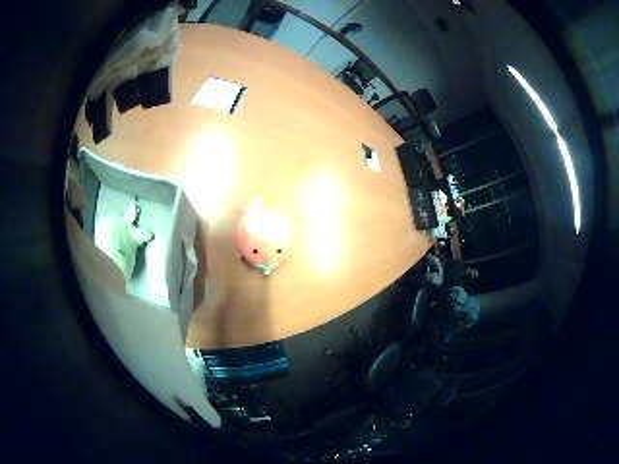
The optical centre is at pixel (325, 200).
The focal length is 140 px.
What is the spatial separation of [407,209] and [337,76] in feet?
8.102

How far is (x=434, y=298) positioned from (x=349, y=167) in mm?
2366

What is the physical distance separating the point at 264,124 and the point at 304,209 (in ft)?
1.026

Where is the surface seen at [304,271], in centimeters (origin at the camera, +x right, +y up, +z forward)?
(-6.3, -20.8, 37.4)

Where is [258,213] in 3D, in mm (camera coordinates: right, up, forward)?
(-135, -32, 265)

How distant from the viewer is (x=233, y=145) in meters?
0.341

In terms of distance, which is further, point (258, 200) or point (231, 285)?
point (258, 200)

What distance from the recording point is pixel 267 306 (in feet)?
0.921

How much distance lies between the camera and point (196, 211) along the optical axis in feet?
0.804

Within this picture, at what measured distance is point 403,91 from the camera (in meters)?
1.143

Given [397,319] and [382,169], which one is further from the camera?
[397,319]

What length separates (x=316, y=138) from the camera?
565mm

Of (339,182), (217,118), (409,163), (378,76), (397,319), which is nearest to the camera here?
(217,118)

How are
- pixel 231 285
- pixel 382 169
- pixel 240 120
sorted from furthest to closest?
pixel 382 169, pixel 240 120, pixel 231 285

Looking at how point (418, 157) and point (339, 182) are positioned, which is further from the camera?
point (418, 157)

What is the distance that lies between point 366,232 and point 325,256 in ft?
0.784

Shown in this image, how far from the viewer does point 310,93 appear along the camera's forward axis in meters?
0.645

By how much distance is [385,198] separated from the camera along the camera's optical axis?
802 millimetres

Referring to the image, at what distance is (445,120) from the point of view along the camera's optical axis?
321.2cm

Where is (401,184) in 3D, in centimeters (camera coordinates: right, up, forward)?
(58.2, 10.0, 105.4)

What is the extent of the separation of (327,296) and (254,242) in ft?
1.004

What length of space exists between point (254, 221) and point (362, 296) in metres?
0.490

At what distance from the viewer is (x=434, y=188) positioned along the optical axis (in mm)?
1377
